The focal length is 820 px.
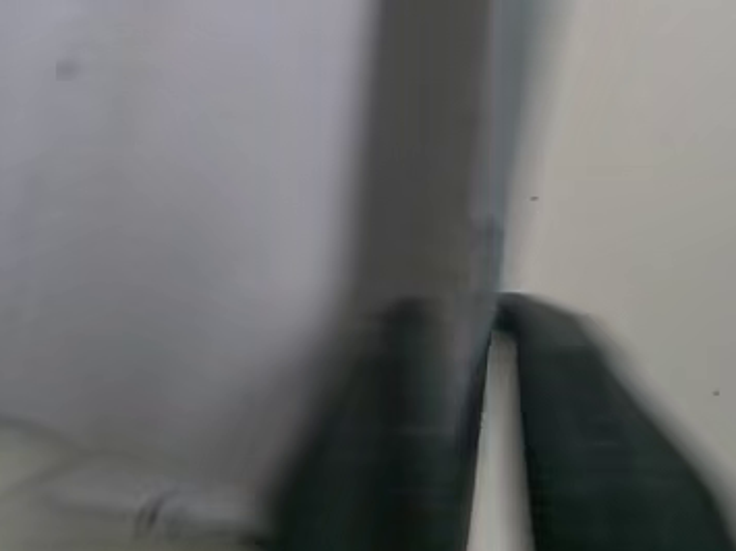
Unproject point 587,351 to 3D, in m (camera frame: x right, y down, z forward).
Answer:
(0.021, 0.007, 0.080)

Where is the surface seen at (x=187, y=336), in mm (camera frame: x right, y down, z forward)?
(-24, 8, 109)

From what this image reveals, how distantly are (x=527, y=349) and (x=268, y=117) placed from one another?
0.172 feet

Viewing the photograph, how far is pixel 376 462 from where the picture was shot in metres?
0.07

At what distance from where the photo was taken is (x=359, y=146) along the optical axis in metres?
0.11

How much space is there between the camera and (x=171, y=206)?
11.4 cm

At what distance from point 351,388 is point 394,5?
5.7 centimetres

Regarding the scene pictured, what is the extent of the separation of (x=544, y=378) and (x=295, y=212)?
4.5cm

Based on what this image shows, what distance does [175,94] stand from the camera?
0.12 metres

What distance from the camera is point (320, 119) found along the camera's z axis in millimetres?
110

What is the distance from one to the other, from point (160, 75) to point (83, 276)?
0.03 meters

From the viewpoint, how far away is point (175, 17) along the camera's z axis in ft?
0.39

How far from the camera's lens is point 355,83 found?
0.11 metres

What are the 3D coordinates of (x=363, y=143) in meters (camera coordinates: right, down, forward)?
(-0.001, -0.017, 0.107)

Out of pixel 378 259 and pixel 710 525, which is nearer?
pixel 710 525

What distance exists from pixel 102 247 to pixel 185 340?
0.77 inches

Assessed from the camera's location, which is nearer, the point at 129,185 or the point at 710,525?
the point at 710,525

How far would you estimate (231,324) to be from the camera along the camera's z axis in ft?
0.35

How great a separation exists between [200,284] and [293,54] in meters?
0.03

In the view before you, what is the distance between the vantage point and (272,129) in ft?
0.37
